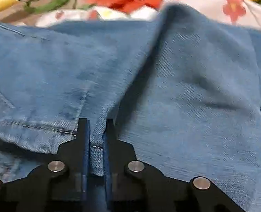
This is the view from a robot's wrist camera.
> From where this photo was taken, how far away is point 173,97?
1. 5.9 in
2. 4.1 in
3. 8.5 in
1
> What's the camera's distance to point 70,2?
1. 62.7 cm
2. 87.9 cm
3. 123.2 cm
1
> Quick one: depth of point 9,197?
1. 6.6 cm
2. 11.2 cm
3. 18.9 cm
1
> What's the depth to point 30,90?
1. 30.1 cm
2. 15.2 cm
2
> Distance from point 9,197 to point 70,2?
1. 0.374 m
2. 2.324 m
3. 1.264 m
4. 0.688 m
4
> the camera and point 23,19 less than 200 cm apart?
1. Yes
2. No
1
